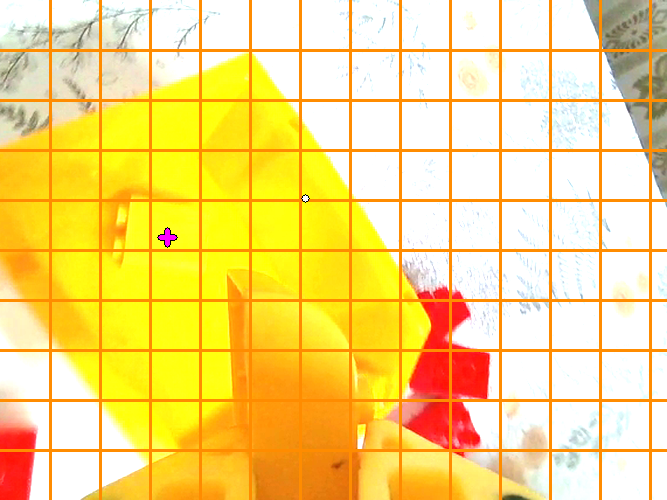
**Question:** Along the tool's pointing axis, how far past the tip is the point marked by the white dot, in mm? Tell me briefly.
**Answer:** Approximately 128 mm.

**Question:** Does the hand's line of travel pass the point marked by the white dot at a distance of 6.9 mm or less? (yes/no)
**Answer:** no

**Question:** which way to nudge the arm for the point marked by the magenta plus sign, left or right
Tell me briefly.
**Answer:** For the point marked by the magenta plus sign, it's left.

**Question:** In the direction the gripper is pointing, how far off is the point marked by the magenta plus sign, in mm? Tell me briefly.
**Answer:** Something like 132 mm.

